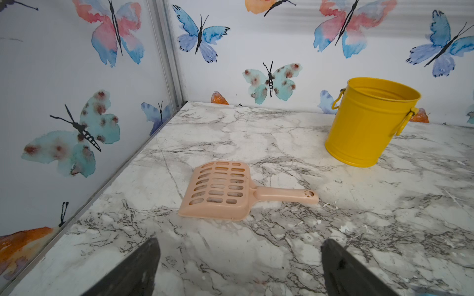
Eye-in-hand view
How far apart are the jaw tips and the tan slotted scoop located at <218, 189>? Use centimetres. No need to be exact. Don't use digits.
Thirteen centimetres
